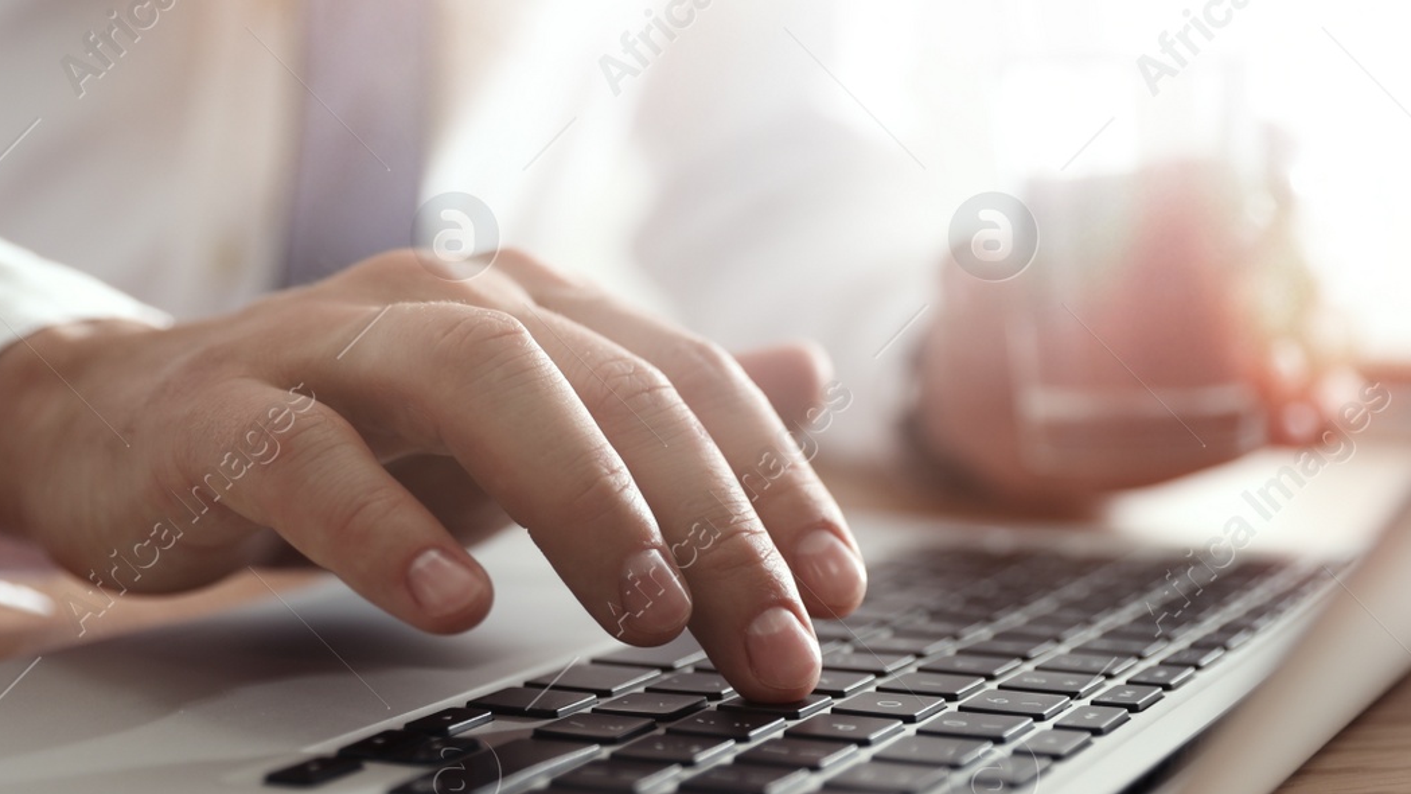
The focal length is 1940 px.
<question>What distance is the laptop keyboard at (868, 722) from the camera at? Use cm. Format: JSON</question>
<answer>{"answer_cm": 36.3}</answer>
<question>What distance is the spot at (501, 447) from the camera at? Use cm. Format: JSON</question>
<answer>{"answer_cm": 41.0}</answer>
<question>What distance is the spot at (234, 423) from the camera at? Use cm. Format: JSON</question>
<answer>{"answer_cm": 42.6}</answer>
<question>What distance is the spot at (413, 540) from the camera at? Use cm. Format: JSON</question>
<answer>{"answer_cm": 40.0}</answer>
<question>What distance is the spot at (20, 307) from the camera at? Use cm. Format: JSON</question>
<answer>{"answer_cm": 51.5}</answer>
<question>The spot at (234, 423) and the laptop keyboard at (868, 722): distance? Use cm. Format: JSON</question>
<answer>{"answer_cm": 16.0}</answer>
